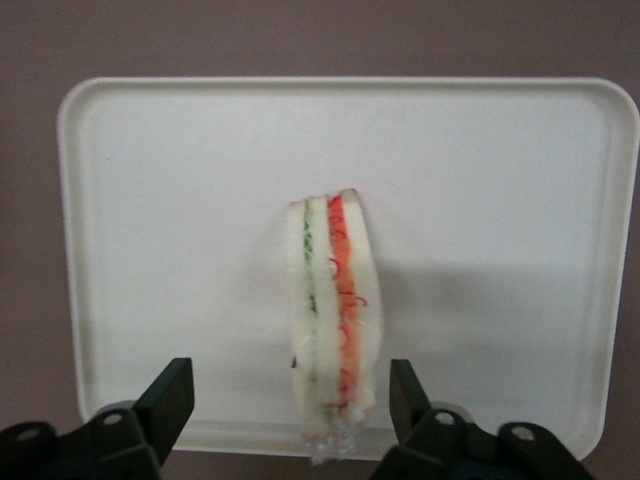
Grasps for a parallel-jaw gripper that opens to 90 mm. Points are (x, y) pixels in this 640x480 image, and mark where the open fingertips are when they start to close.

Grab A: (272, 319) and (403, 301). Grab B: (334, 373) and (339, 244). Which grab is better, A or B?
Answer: A

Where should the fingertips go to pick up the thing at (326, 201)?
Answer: [[275, 317], [399, 301]]

